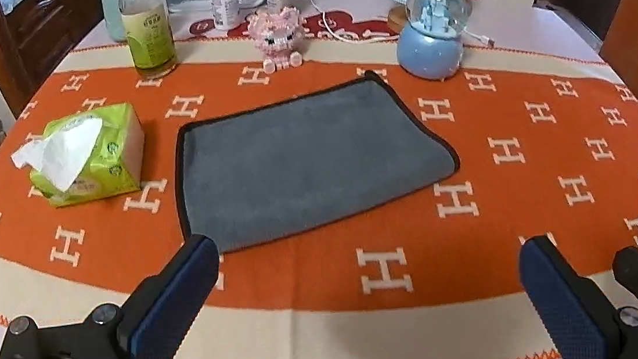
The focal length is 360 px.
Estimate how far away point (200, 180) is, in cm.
35.5
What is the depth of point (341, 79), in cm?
51.7
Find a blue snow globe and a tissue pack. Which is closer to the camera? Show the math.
Blue snow globe: at (430, 51), depth ≈ 49.8 cm
Tissue pack: at (111, 172), depth ≈ 30.3 cm
Comparison: 30.3 < 49.8
Answer: tissue pack
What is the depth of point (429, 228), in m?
0.354
